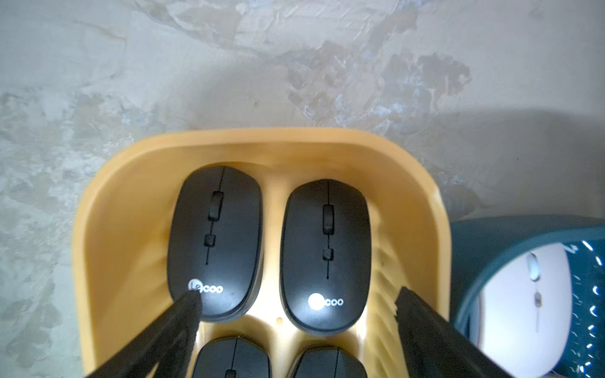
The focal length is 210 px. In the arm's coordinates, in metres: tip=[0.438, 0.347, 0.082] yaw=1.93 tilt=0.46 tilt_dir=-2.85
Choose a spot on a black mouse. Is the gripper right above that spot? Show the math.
Black mouse: pixel (326, 243)
Where the gripper would land: (298, 279)
Gap right in the picture ≈ 0.017 m
Gap up in the picture ≈ 0.019 m
Picture right, in the arm's axes = (cos(yaw), sin(yaw)) = (cos(1.93), sin(1.93)) = (-0.352, 0.936)
Picture up, in the arm's axes = (-sin(yaw), cos(yaw)) = (-0.936, -0.352)
Move = gap right * picture right + gap up * picture up = 0.017 * (-0.352, 0.936) + 0.019 * (-0.936, -0.352) = (-0.024, 0.009) m
Target = tip + move = (0.438, 0.347) + (-0.024, 0.009) = (0.414, 0.356) m
Length of the move = sqrt((-0.024)^2 + 0.009^2) = 0.026 m
Lined up (within 0.02 m)? 0.026 >= 0.02, so no
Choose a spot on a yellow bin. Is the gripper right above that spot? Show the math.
Yellow bin: pixel (141, 219)
Where the gripper would land: (298, 279)
Gap right in the picture ≈ -0.093 m
Gap up in the picture ≈ 0.032 m
Picture right, in the arm's axes = (cos(yaw), sin(yaw)) = (cos(1.93), sin(1.93)) = (-0.352, 0.936)
Picture up, in the arm's axes = (-sin(yaw), cos(yaw)) = (-0.936, -0.352)
Move = gap right * picture right + gap up * picture up = -0.093 * (-0.352, 0.936) + 0.032 * (-0.936, -0.352) = (0.003, -0.098) m
Target = tip + move = (0.438, 0.347) + (0.003, -0.098) = (0.441, 0.249) m
Length of the move = sqrt(0.003^2 + (-0.098)^2) = 0.098 m
Lined up (within 0.02 m)? 0.098 >= 0.02, so no
